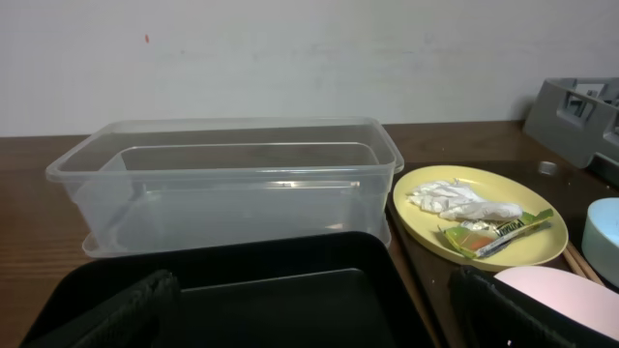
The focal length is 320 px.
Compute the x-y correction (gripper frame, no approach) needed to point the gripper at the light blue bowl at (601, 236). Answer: 0.268 metres right; 0.106 metres down
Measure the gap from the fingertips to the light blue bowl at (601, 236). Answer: 0.331 metres
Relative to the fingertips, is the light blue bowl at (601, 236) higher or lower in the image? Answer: higher
